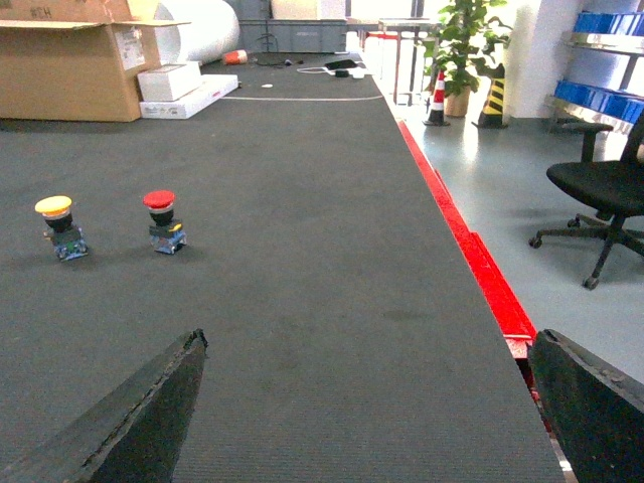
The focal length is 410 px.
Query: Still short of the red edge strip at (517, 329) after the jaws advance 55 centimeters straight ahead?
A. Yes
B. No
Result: B
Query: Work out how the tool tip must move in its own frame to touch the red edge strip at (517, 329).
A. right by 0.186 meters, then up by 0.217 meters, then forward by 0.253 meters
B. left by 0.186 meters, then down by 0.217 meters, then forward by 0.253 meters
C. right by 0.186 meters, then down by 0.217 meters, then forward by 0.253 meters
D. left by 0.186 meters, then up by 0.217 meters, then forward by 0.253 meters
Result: C
